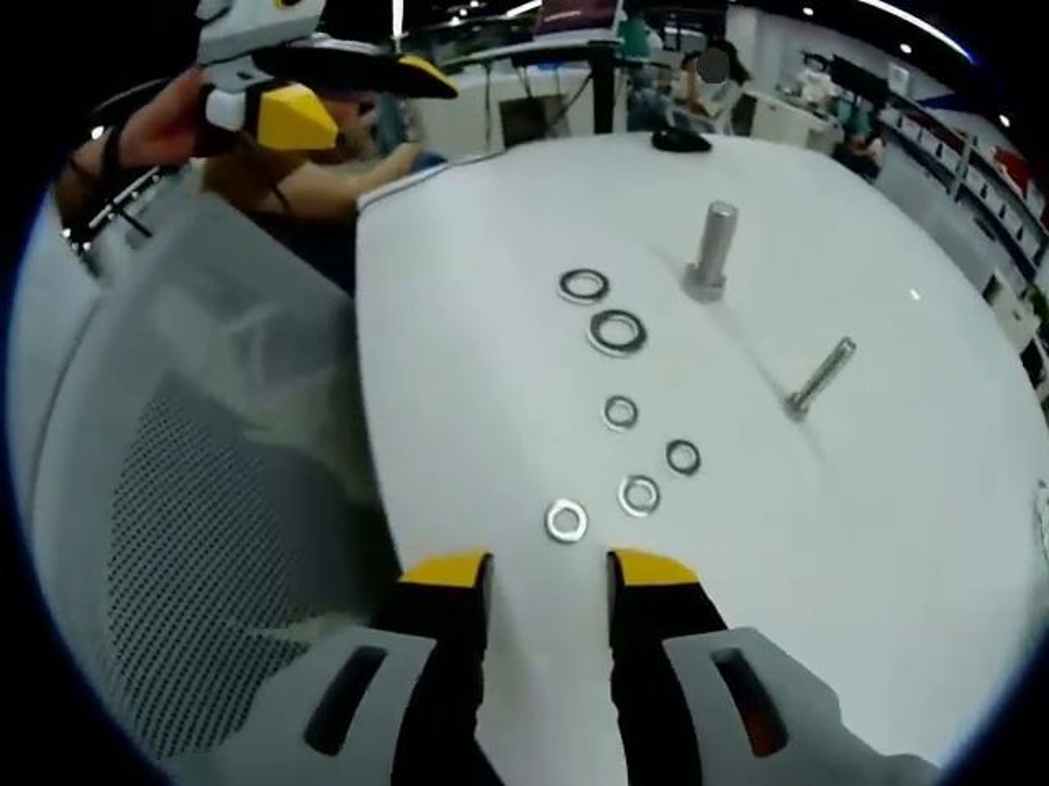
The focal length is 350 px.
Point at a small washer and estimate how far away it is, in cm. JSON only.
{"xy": [563, 508], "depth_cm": 14.9}
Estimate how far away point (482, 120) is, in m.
1.492
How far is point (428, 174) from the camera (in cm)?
38.2
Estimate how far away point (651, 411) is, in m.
0.171
